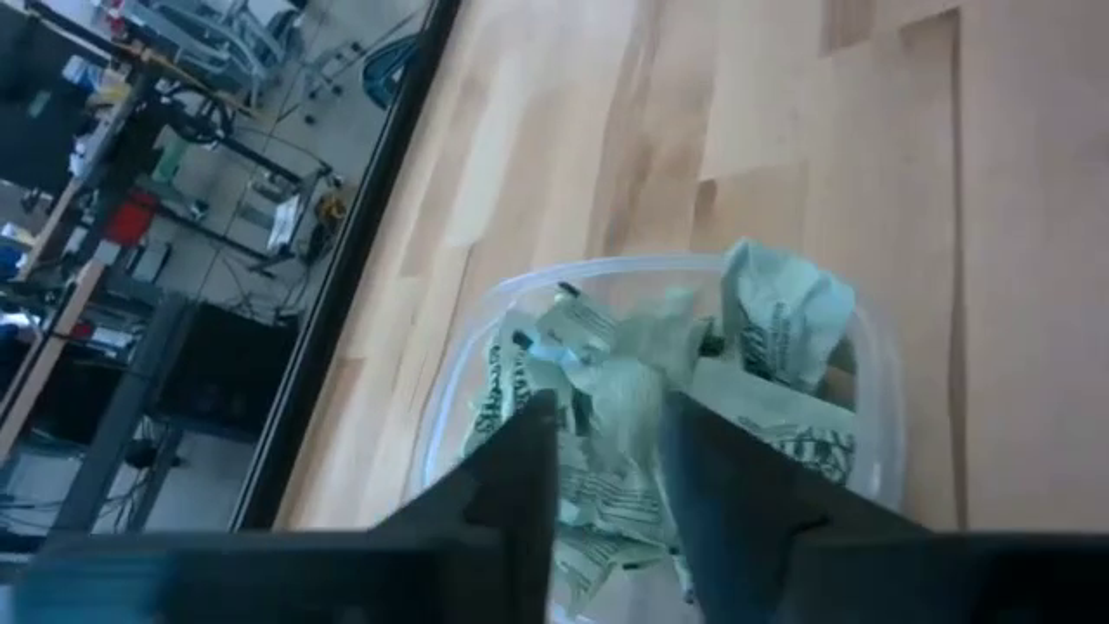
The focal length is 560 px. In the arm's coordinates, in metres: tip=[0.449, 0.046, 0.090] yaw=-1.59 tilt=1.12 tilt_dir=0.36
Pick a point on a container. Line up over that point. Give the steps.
Container: at (617, 279)
Spot straight below the gripper: (764, 513)
Error right in the image ≈ -0.037 m
Error up in the image ≈ 0.102 m
Image right, in the arm's axes = (cos(yaw), sin(yaw)) = (cos(-1.59), sin(-1.59)) = (-0.019, -1.000)
Image up, in the arm's axes = (-sin(yaw), cos(yaw)) = (1.000, -0.019)
Move = error right * image right + error up * image up = -0.037 * (-0.019, -1.000) + 0.102 * (1.000, -0.019) = (0.103, 0.035) m
Target = tip + move = (0.449, 0.046) + (0.103, 0.035) = (0.552, 0.081) m
Distance to move = sqrt(0.103^2 + 0.035^2) = 0.109 m
Already lined up (within 0.02 m)? 0.109 >= 0.02, so no
